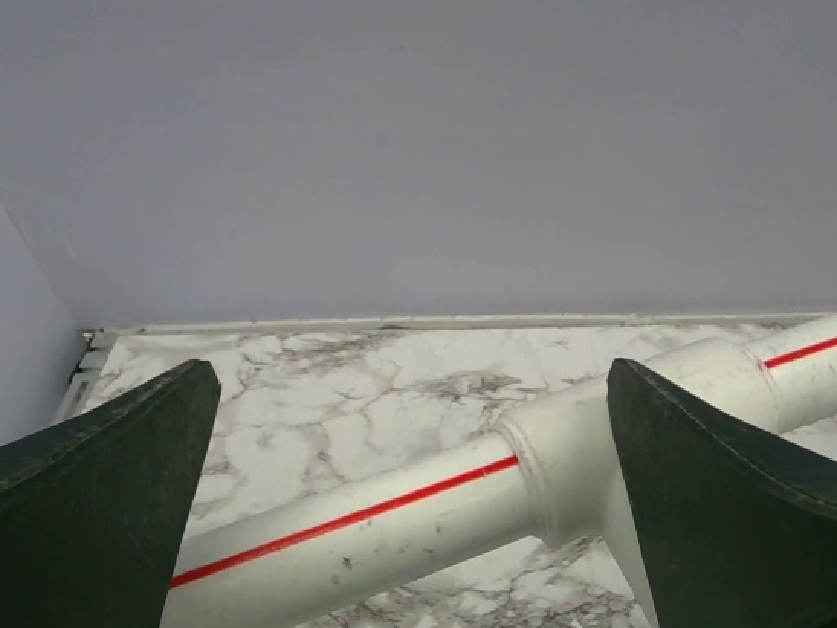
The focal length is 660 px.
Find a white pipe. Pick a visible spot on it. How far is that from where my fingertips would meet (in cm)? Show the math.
Where the fingertips would meet: pixel (410, 374), depth ≈ 14.9 cm
White pipe: pixel (304, 558), depth ≈ 13.0 cm
Ahead = object depth - fingertip depth = 13.0 - 14.9 = -1.9 cm
Right of the fingertips ≈ -2.0 cm
Down from the fingertips ≈ 3.4 cm
Distance = sqrt(ahead^2 + right^2 + down^2) = sqrt((-1.9)^2 + (-2.0)^2 + 3.4^2) = 4.4 cm
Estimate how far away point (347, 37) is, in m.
0.507
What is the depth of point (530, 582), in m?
0.510
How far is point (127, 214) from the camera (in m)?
0.630
